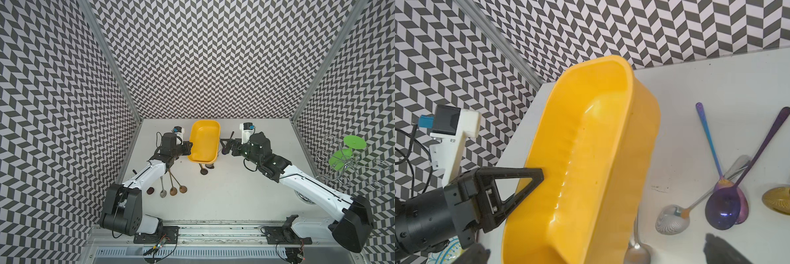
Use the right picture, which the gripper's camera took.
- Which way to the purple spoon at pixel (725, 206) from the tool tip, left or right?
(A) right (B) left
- A
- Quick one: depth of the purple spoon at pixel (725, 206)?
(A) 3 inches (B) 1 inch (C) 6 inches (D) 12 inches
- D
